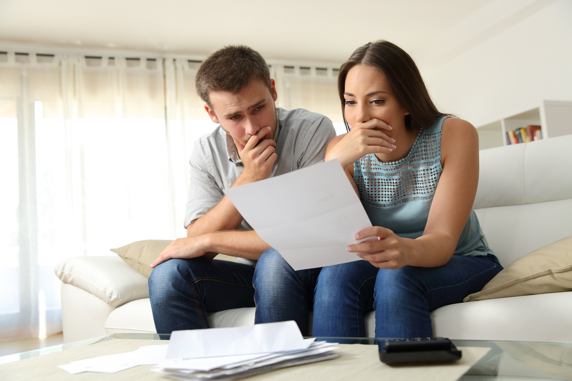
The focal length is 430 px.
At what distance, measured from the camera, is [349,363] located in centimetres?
60

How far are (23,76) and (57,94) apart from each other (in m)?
0.30

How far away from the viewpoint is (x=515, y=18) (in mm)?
3344

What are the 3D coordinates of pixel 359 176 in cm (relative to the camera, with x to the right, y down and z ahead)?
(22, -4, 129)

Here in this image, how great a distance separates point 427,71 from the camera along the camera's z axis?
444 cm

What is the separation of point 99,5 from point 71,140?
117 centimetres

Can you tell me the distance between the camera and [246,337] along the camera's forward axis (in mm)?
643

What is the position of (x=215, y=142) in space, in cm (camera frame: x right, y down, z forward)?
(-27, -18, 162)

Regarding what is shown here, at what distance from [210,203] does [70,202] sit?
2.57 m

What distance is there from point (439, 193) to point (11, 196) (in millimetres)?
3582

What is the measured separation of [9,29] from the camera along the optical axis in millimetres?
3422

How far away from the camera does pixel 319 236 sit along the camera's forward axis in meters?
0.80

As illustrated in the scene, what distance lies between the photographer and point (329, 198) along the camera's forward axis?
2.34 feet

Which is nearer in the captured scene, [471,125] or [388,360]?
[388,360]

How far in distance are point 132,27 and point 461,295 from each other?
3388 millimetres

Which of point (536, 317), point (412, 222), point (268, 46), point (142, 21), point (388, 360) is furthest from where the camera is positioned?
point (268, 46)

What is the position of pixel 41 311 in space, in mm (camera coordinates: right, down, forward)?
(-1959, 968, 3449)

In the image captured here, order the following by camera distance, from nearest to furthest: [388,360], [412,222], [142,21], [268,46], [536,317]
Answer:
[388,360] → [536,317] → [412,222] → [142,21] → [268,46]

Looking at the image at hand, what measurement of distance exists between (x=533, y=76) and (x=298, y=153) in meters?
2.68

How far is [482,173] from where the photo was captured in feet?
5.33

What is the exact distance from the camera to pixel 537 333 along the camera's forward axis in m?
0.90

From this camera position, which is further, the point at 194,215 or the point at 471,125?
the point at 194,215

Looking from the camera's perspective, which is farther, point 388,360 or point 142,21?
point 142,21
